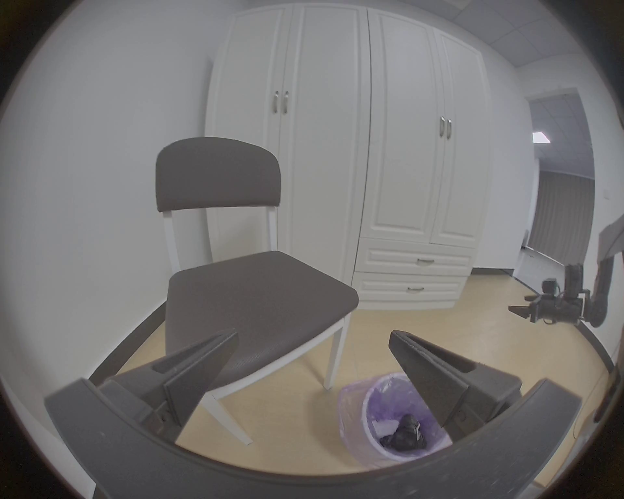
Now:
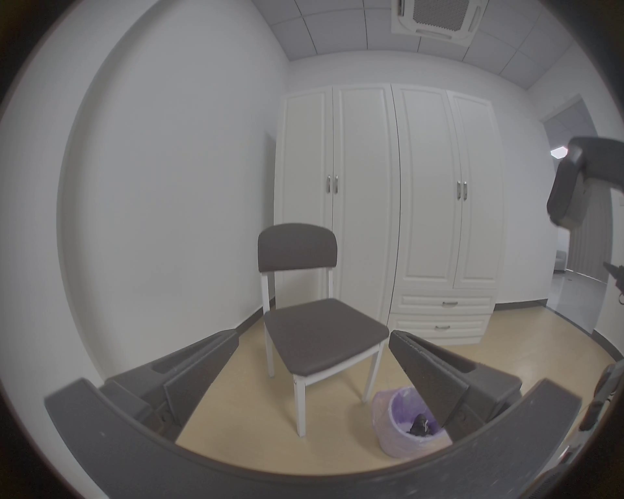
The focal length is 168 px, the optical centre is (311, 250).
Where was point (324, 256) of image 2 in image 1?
[260, 187]
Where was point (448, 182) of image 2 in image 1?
[430, 116]
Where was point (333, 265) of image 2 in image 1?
[276, 203]
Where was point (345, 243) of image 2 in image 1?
[296, 179]
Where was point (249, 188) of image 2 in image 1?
[177, 120]
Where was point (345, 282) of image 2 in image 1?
[295, 230]
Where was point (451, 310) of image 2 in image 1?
[426, 269]
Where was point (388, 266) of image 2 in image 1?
[352, 211]
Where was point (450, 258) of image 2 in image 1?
[428, 205]
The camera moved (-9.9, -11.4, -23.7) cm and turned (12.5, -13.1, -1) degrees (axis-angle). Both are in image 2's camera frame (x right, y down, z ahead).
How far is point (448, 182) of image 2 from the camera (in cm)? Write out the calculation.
In image 1: (430, 116)
Lens distortion: too large to triangulate
Depth ≈ 78.0 cm
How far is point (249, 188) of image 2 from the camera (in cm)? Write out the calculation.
In image 1: (177, 120)
Lens distortion: too large to triangulate
Depth ≈ 115.3 cm
